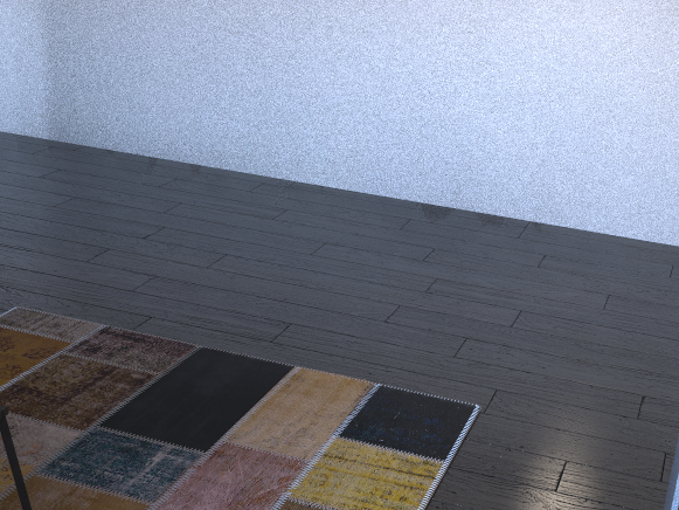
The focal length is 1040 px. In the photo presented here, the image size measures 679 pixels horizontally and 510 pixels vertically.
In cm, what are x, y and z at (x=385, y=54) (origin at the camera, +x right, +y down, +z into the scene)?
(19, -82, 431)

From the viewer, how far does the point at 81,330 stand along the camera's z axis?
9.79 feet

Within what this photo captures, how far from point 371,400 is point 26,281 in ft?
4.21

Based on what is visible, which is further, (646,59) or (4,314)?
(646,59)

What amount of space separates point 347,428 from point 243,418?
0.84ft

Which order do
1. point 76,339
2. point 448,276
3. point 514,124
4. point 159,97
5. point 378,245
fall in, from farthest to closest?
point 159,97
point 514,124
point 378,245
point 448,276
point 76,339

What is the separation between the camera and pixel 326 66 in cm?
441

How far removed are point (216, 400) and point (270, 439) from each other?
9.2 inches

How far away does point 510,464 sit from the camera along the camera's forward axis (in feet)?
7.91

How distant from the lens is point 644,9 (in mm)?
3880

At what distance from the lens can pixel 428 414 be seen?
261 cm

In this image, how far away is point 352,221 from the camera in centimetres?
412

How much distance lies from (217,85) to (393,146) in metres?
0.83

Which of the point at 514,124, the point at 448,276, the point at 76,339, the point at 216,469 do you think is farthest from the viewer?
the point at 514,124

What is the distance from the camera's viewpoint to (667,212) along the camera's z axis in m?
4.06

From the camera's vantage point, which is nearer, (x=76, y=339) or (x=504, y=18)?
(x=76, y=339)

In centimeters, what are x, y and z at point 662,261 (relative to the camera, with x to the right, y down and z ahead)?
(124, 2, 389)

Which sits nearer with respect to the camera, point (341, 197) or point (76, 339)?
point (76, 339)

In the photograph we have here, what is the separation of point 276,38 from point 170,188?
78cm

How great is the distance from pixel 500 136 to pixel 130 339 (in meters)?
1.93

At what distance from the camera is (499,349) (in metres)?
3.04

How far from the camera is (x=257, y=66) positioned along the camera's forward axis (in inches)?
178

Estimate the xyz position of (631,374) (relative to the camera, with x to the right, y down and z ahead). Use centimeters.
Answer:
(84, 34, 292)
